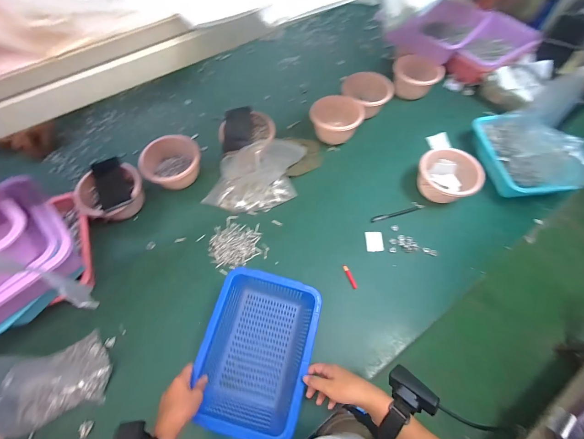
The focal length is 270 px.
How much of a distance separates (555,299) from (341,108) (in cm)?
152.1

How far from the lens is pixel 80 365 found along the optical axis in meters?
0.53

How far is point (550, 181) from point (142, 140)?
1.14 metres

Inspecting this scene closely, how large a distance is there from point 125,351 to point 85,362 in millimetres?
67

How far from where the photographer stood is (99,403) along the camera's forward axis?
1.724 ft

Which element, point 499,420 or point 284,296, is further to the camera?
point 499,420

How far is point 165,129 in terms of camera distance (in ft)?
2.90

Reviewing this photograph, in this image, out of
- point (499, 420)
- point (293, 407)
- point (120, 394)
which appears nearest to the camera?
point (293, 407)

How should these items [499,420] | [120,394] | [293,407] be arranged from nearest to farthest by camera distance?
[293,407] < [120,394] < [499,420]

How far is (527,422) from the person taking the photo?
105.4cm

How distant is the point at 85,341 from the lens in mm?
563

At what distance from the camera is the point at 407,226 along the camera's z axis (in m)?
0.86

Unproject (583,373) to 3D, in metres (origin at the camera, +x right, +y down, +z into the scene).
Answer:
(1.199, 0.631, 1.094)

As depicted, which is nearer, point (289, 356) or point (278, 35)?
point (289, 356)

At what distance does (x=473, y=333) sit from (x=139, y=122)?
1.60 m

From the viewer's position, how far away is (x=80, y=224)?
2.102 ft

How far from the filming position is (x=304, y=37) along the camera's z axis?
107.4cm

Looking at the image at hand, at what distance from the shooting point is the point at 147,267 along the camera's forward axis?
0.66m

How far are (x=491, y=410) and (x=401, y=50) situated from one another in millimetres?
1397

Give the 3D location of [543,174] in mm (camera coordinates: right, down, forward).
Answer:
(624, -111, 661)

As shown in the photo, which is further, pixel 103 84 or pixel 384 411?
pixel 384 411

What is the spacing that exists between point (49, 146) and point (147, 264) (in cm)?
51.4

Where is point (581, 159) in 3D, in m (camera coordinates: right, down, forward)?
(0.581, -0.120, 0.533)
